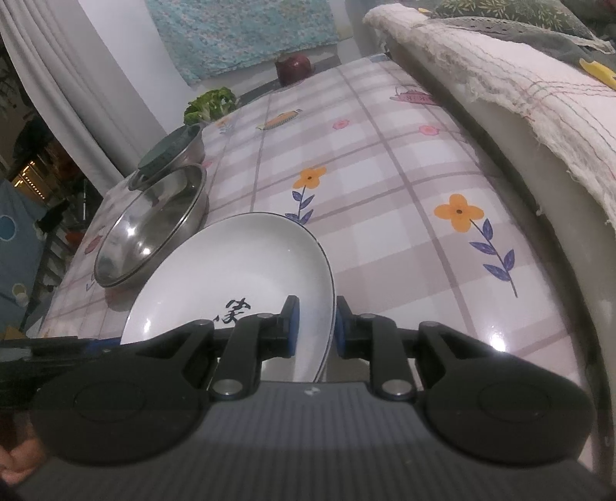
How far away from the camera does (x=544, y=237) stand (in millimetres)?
148

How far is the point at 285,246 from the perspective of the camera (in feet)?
0.609

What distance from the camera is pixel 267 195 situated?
0.295 m

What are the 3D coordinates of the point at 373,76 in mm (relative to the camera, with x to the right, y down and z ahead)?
(101, -259, 415)

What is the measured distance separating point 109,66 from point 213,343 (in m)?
2.055

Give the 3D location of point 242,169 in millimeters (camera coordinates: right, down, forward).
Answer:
(-90, -84, 363)

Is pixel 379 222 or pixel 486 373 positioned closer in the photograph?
pixel 486 373

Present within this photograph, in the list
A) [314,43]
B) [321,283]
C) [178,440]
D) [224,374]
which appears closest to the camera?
[178,440]

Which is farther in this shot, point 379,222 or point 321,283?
point 379,222

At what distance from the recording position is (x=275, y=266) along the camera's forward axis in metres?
0.188

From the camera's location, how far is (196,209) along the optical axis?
28.6 centimetres

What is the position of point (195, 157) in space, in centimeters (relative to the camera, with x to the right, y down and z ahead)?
(-18.7, -12.4, 42.5)

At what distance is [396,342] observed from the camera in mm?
78

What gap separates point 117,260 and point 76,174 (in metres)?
2.063

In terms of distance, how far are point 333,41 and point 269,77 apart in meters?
0.568

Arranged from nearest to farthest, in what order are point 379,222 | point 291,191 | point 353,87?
1. point 379,222
2. point 291,191
3. point 353,87

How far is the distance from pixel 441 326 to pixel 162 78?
2324 mm

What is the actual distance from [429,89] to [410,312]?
0.344 meters

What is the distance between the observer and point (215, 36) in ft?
5.547

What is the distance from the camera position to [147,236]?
356 millimetres

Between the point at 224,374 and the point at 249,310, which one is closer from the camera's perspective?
the point at 224,374

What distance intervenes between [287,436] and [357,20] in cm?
225.4

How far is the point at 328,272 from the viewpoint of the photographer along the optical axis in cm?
14.7
